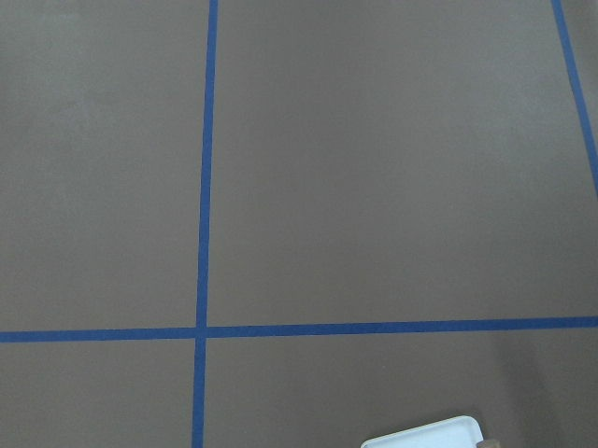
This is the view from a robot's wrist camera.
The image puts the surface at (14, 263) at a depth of 42 centimeters.
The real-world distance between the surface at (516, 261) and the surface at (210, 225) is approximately 30 centimeters.
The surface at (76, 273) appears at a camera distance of 42 centimeters.
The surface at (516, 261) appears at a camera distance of 42 centimeters.
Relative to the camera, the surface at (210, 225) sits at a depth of 43 centimeters.
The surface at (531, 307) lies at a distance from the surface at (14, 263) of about 50 centimeters.
